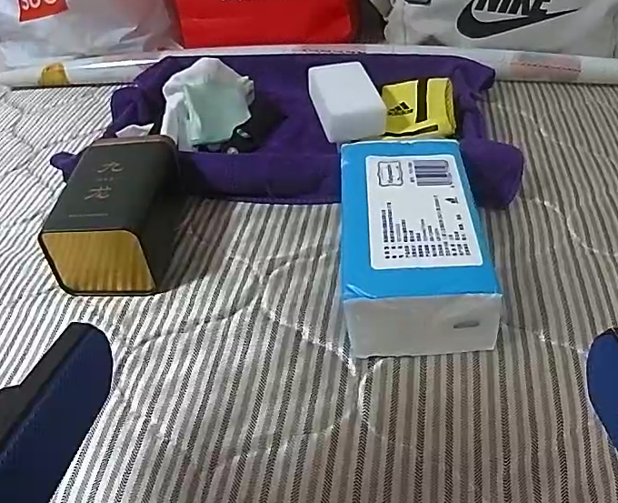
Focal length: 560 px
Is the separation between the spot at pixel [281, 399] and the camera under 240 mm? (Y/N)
N
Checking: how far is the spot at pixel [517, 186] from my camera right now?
Estimated at 417 mm.
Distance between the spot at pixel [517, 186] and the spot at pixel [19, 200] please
Roughly 453 mm.
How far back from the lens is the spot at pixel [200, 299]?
Estimated at 386 mm.
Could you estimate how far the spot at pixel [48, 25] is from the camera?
Its depth is about 615 mm.
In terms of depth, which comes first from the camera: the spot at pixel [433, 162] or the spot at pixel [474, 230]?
Pretty sure it's the spot at pixel [474, 230].
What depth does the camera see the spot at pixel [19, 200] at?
It's roughly 494 mm from the lens.
